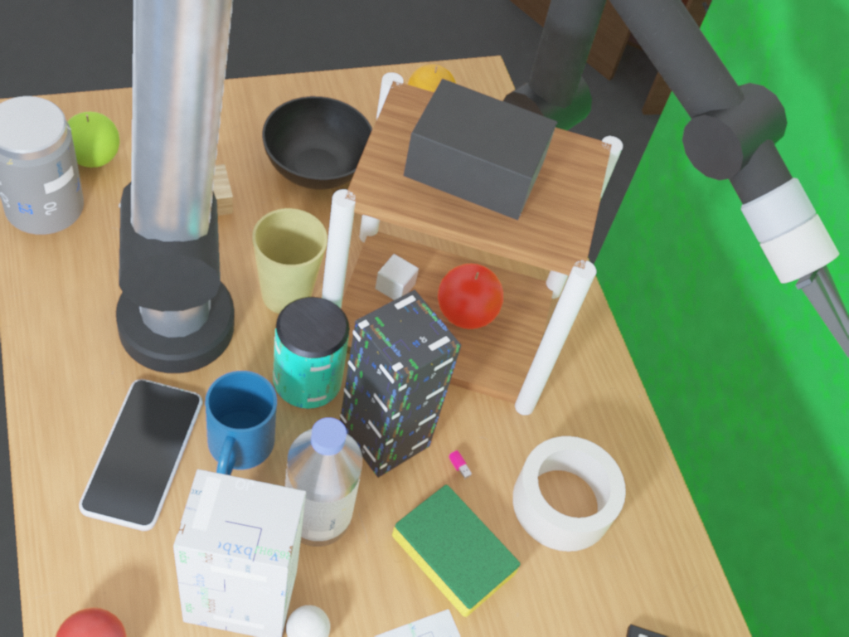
Range to the box @ (239,553)? Report lengths in centimetres.
Answer: Approx. 86.2 cm.
I'd like the distance from the camera to the cup @ (289,248). Report lengths in centimetres.
Answer: Approx. 120.8 cm.
Tell me the distance between the plug @ (459,464) and the box @ (239,553). Report lengths in centimetres.
Answer: Approx. 32.5 cm.
Distance of the plug @ (459,464) from the lens? Report lengths in centimetres.
Answer: Approx. 112.7 cm.
